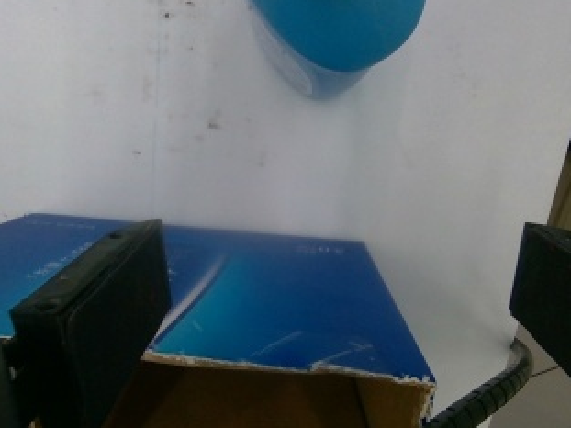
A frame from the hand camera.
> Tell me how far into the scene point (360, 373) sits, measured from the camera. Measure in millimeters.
142 millimeters
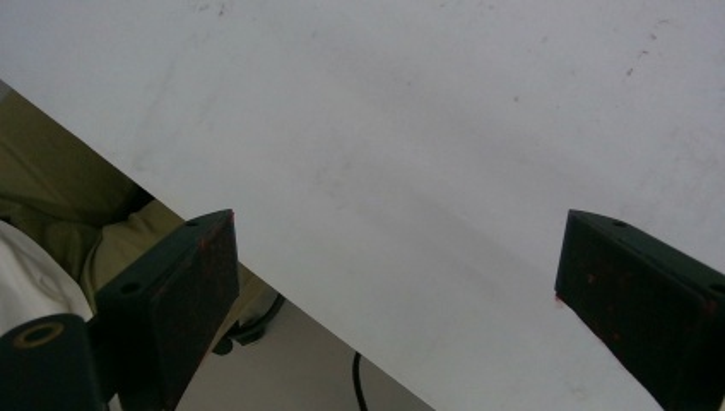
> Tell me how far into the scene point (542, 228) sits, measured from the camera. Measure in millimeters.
212 millimeters
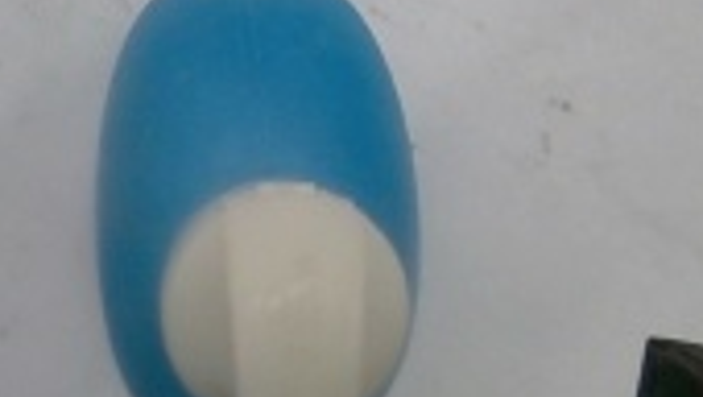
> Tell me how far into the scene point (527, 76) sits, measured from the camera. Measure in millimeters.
325 millimeters
